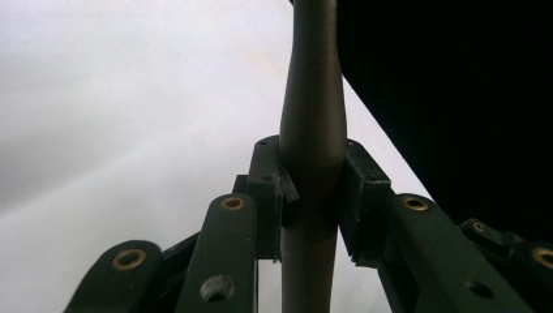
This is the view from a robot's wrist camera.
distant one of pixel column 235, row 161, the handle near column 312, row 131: pixel column 235, row 161
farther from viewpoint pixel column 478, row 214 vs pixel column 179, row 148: pixel column 478, row 214
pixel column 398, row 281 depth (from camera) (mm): 70
